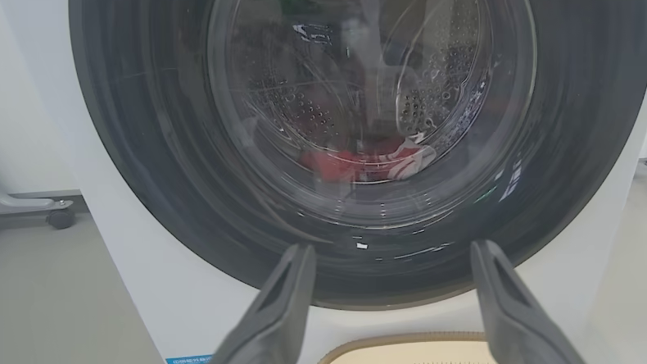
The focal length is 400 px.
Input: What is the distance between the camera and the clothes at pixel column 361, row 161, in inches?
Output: The clothes at pixel column 361, row 161 is at a depth of 17.9 inches.
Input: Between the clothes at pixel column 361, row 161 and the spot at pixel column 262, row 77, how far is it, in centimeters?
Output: The distance from the spot at pixel column 262, row 77 to the clothes at pixel column 361, row 161 is 13.7 centimeters.
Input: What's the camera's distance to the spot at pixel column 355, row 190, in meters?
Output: Seen from the camera, the spot at pixel column 355, row 190 lies at a depth of 0.430 meters.
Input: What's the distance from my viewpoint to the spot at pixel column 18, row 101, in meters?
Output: The spot at pixel column 18, row 101 has a depth from the camera of 0.986 meters.
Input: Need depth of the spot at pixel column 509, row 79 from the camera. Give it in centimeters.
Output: The estimated depth of the spot at pixel column 509, row 79 from the camera is 37.4 centimeters.
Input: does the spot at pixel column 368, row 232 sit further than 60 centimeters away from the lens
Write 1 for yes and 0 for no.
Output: 0
